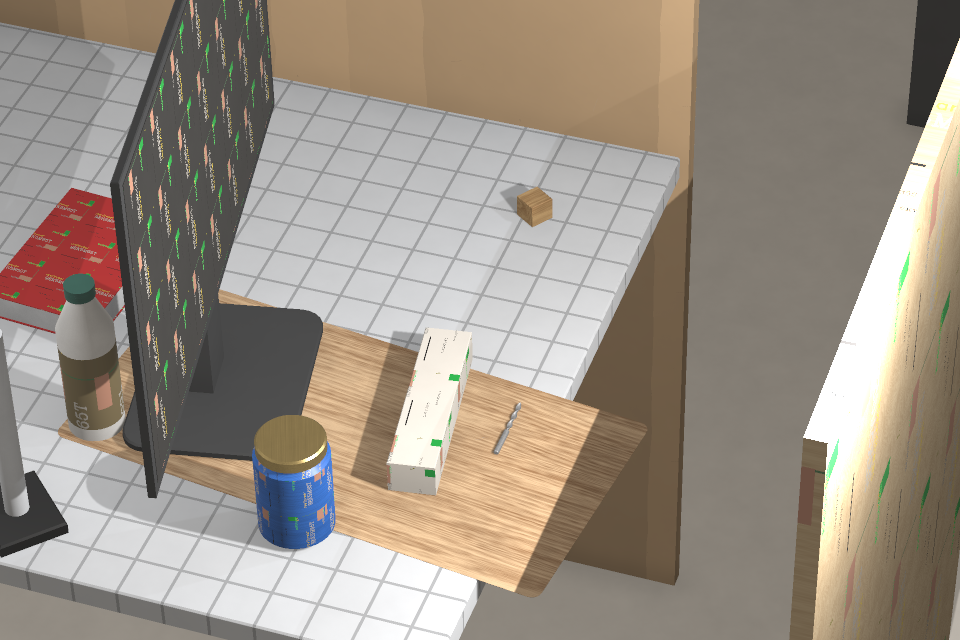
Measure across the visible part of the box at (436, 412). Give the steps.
Physical size ≈ 5.3 cm
Endpoints: (404, 404), (456, 418)
Size in pixels = √((456 - 404)² + (418 - 404)²) = 54 px
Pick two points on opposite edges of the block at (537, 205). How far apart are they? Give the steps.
Physical size ≈ 4.1 cm
Endpoints: (517, 214), (552, 199)
Size in pixels = √((552 - 517)² + (214 - 199)²) = 38 px
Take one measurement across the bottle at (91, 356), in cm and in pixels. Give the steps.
Physical size ≈ 5.6 cm
Endpoints: (59, 361), (117, 353)
Size in pixels = √((117 - 59)² + (361 - 353)²) = 59 px
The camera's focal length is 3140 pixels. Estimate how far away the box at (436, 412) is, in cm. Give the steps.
Distance = focal length · physical size / size in pixels = 3140 · 5.3 / 54 = 308.2 cm
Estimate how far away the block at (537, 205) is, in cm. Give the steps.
Distance = focal length · physical size / size in pixels = 3140 · 4.1 / 38 = 338.8 cm
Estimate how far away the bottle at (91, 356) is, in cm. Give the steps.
Distance = focal length · physical size / size in pixels = 3140 · 5.6 / 59 = 298.0 cm
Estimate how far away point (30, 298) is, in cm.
320.0
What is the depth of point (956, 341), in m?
3.194
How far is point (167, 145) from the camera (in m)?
2.771
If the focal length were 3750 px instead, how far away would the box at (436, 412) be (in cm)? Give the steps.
Distance = focal length · physical size / size in pixels = 3750 · 5.3 / 54 = 368.1 cm
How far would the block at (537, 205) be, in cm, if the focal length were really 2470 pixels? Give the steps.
Distance = focal length · physical size / size in pixels = 2470 · 4.1 / 38 = 266.5 cm
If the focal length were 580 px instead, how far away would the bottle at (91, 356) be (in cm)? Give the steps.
Distance = focal length · physical size / size in pixels = 580 · 5.6 / 59 = 55.1 cm
